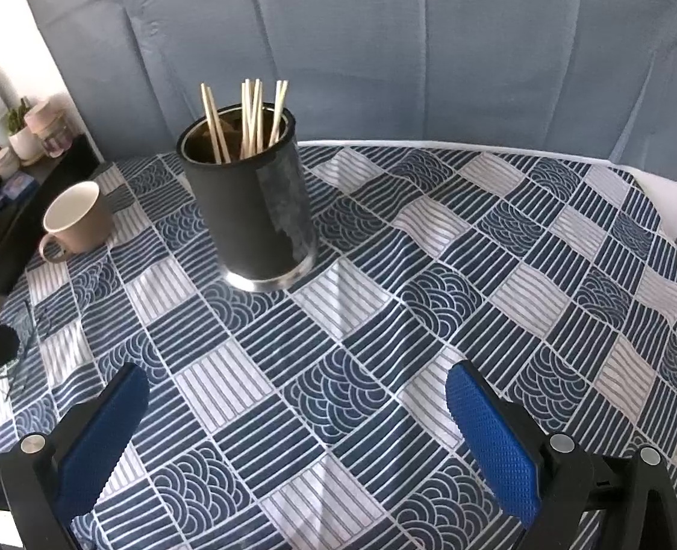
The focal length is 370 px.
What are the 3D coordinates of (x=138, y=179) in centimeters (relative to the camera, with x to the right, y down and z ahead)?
(-33.0, -15.9, 53.5)

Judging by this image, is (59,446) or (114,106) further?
(114,106)

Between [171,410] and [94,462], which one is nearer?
[94,462]

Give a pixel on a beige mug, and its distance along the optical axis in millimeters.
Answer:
[77,223], 389 millimeters

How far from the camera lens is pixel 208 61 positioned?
433 mm

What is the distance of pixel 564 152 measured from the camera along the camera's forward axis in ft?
1.620

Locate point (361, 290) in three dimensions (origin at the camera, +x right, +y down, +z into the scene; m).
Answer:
(0.024, 0.016, 0.386)

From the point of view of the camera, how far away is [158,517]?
0.247 m

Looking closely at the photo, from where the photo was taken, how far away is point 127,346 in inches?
13.92

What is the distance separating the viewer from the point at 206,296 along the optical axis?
1.282 ft

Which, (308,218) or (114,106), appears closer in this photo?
(308,218)

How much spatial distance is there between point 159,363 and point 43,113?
0.501 m

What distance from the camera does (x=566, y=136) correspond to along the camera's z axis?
47.0 cm

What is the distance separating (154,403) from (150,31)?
48.5 cm

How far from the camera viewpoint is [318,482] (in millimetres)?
273

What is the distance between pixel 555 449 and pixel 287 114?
31.9cm

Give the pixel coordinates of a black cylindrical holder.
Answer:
(255, 217)

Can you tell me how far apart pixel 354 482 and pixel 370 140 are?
1.501 ft

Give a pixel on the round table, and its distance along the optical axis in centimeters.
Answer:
(505,247), 40.9 centimeters

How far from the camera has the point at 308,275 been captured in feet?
1.318
